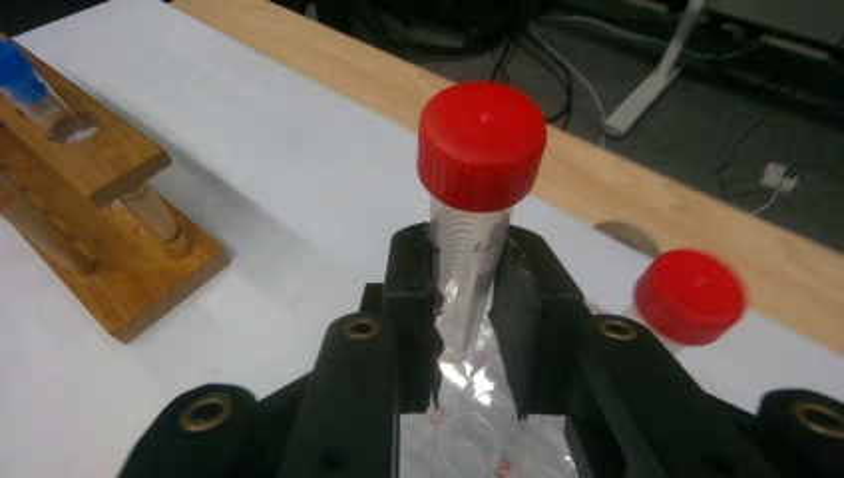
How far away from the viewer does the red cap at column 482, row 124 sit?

5.6 cm

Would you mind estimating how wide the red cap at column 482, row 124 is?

1.6 cm

